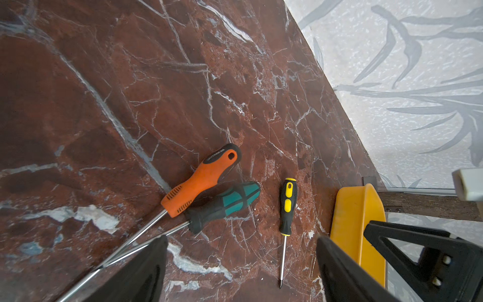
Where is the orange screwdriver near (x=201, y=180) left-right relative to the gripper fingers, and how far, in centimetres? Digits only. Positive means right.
-4.0
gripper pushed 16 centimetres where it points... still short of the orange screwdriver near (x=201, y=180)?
no
